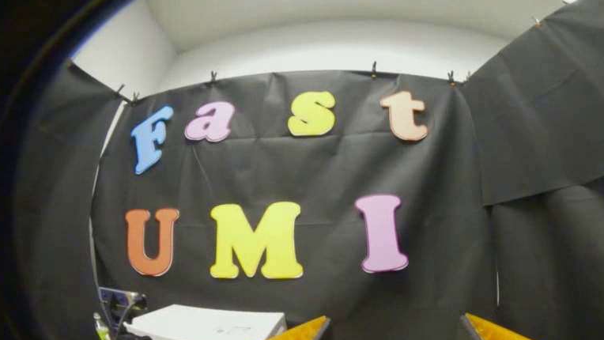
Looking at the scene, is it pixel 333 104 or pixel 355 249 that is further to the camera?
pixel 333 104

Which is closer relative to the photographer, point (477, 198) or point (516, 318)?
point (516, 318)

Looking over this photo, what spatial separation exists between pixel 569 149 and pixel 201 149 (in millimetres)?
1301

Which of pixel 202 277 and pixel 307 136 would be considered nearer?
pixel 202 277

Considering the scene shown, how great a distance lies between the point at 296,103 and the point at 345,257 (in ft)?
2.41

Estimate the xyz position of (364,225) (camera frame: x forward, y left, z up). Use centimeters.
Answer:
(83.8, -21.5, -21.8)

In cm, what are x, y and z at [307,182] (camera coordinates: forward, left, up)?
(94.6, -1.9, -5.1)

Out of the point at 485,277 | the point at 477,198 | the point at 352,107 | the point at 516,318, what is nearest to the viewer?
the point at 516,318

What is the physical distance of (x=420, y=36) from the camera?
1.29 m

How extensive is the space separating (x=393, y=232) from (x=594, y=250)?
66.6cm

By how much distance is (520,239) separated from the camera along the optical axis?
0.58 m

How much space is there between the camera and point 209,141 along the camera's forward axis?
1048mm

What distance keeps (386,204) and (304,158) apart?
0.37 meters

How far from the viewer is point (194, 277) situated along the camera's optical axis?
0.82m

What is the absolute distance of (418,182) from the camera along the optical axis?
864 millimetres

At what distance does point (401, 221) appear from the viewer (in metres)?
0.82

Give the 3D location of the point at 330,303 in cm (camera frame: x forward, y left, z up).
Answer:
(74.6, -7.3, -50.3)

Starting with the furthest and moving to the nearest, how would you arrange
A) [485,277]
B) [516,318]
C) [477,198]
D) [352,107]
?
[352,107] → [477,198] → [485,277] → [516,318]

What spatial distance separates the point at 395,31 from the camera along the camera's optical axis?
1320mm

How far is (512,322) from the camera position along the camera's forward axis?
1.653 feet

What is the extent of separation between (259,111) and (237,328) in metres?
0.91

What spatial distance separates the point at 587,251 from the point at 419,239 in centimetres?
59.4

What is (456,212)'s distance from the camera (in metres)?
0.81
